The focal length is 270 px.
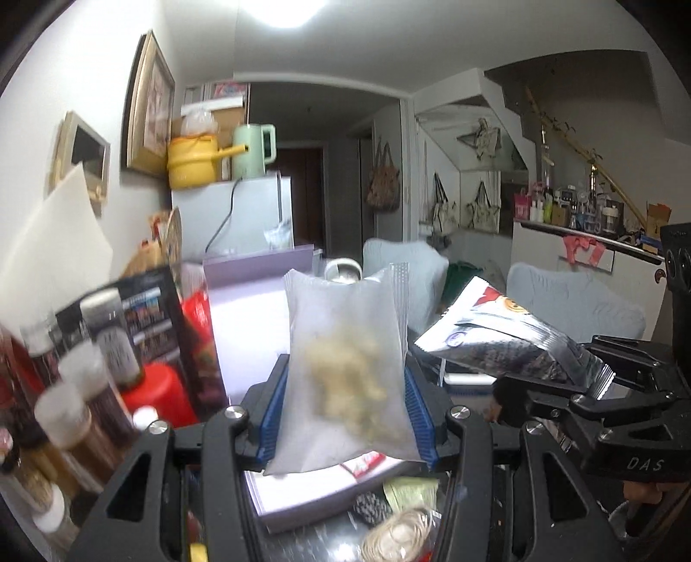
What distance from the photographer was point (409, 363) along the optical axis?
0.11 meters

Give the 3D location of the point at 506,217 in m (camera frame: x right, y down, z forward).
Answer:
(1.713, -0.783, 2.340)

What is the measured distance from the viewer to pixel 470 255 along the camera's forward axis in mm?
2298

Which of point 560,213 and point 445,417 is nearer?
point 445,417

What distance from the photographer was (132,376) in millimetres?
235

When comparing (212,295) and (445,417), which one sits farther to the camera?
(212,295)

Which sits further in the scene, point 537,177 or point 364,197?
point 364,197

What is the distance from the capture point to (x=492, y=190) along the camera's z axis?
7.518 feet

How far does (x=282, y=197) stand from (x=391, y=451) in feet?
3.56

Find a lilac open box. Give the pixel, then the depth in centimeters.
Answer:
(255,311), 47.5 centimeters

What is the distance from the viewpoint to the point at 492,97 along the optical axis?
3.862ft

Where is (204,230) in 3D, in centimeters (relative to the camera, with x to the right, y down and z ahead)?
(-55.9, -24.8, 94.0)

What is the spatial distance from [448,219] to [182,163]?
206.0cm

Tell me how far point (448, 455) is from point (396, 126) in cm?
236.3

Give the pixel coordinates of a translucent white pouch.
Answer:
[345,367]

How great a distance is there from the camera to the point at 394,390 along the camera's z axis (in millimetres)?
102

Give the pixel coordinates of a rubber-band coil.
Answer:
[397,531]

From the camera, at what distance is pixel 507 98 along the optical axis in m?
1.23

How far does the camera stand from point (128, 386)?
0.748ft

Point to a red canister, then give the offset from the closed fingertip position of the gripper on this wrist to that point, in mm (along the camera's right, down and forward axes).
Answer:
[160, 393], offset (-224, 89, 119)

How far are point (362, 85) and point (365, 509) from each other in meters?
2.21
